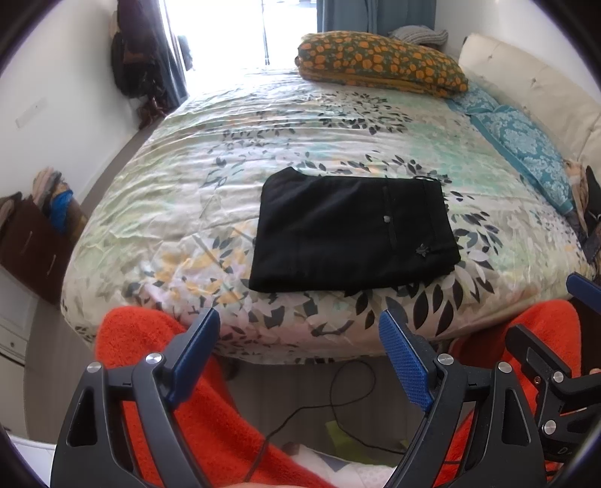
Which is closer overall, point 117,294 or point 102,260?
point 117,294

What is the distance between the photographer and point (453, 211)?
1.391ft

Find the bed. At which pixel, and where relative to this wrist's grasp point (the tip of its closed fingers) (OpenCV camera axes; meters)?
[308, 124], offset (0.035, -0.428, 0.528)

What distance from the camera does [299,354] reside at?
36.0cm

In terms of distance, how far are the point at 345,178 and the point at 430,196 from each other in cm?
15.7

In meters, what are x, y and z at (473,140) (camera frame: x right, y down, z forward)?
(0.712, -0.439, 0.661)

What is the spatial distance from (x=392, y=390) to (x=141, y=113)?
3170 millimetres

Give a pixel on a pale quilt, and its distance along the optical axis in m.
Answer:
[168, 210], 0.463 m

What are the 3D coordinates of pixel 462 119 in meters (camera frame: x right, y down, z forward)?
(0.793, -0.617, 0.770)

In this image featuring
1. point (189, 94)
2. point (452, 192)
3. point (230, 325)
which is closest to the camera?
point (230, 325)

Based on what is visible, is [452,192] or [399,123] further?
[399,123]

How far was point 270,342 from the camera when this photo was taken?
32.9 centimetres

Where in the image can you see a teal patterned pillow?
(526, 149)

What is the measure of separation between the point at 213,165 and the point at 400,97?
94.7cm

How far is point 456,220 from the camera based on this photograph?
1.335ft

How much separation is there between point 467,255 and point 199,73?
144.58 inches

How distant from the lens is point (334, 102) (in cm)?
79.8

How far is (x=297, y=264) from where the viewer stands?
12.22 inches

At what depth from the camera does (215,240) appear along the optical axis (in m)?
0.394

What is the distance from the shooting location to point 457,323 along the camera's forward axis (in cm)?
30.8

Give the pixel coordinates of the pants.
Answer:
[353,232]

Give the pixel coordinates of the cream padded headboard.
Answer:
[533, 79]

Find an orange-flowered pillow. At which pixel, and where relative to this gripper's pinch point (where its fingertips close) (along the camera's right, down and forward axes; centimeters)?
(382,61), offset (41.7, -94.8, 67.0)
